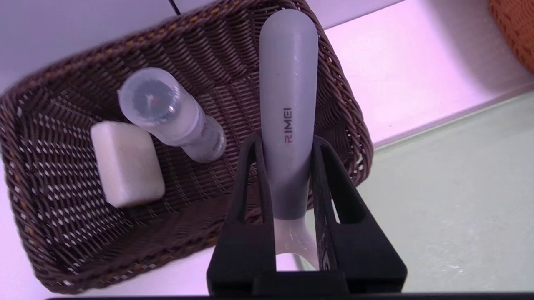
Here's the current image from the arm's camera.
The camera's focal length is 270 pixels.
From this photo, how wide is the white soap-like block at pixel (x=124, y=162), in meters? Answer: I'd estimate 0.063 m.
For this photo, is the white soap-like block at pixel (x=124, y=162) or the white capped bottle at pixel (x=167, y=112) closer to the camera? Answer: The white capped bottle.
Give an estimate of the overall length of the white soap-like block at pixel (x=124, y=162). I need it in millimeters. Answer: Estimated 89 mm.
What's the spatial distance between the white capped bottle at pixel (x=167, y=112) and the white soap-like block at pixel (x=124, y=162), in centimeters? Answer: About 13.5 cm apart.
